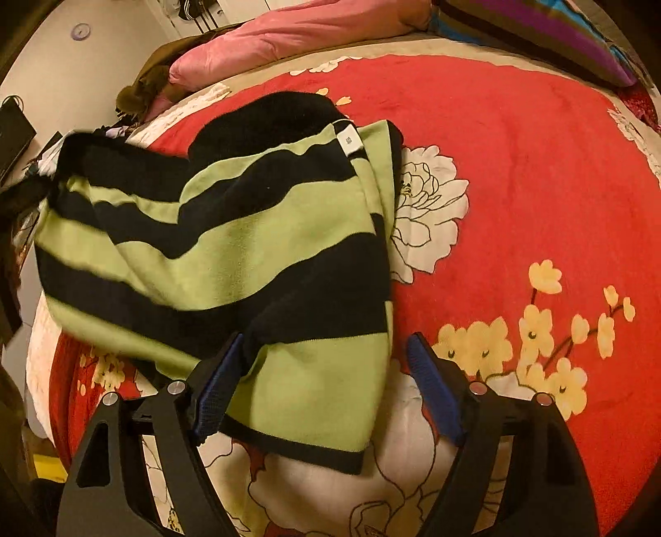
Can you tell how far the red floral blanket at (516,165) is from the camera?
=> Its depth is about 14 centimetres.
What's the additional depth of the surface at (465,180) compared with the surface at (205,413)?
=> The surface at (465,180) is farther by 8 centimetres.
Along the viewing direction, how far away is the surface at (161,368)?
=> It's about 11 centimetres away.
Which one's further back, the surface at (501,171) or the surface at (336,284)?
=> The surface at (501,171) lies farther out.
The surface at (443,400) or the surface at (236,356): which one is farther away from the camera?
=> My answer is the surface at (236,356).
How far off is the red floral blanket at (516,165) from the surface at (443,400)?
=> Best guess: 17 centimetres.
